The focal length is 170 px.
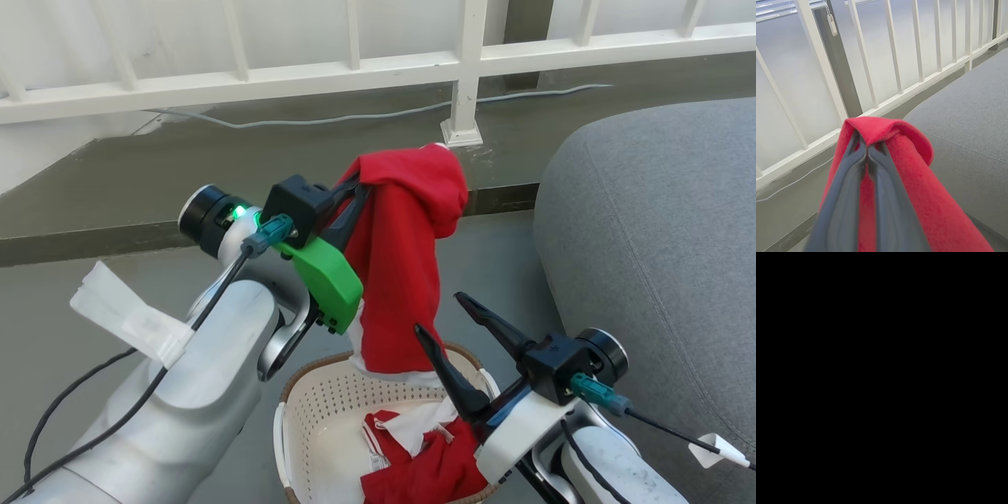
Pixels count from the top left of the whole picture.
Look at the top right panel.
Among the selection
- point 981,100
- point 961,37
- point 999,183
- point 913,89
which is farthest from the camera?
point 961,37

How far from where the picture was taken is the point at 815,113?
0.93 metres

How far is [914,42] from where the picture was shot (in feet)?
4.22

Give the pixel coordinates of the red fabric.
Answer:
(916,196)

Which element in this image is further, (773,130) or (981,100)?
(773,130)

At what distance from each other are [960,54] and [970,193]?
1163 mm

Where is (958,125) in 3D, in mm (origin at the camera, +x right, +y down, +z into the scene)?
(220, -3, 524)

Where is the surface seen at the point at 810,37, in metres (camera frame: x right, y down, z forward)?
(-0.258, -0.323, 0.582)

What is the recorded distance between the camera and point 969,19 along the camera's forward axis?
1.16 m

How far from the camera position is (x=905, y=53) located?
125.1 centimetres

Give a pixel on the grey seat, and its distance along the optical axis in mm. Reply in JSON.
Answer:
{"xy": [1004, 115], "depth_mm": 500}

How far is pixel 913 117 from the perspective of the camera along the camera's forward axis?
24.47 inches

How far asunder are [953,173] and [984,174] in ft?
0.26

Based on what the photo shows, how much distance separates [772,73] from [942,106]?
0.74 m

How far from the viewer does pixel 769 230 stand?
60.6 centimetres

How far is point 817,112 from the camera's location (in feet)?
3.08

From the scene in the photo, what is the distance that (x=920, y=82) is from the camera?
108.0 cm

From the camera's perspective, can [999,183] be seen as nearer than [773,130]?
Yes

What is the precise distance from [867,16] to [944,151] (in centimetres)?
89.0
